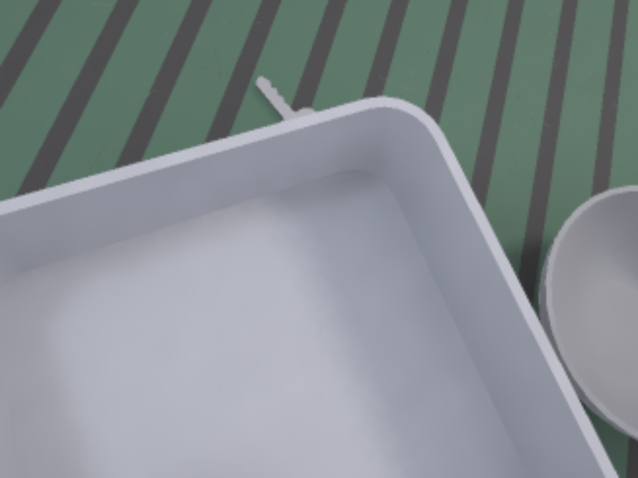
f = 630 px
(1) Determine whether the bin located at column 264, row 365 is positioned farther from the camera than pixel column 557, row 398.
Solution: yep
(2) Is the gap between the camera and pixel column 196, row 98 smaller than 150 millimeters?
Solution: nope
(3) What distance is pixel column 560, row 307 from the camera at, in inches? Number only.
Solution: 13.5
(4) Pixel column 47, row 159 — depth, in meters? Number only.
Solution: 0.328
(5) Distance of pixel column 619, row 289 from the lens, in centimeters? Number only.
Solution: 35.3
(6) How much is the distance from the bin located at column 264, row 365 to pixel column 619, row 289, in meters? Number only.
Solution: 0.205
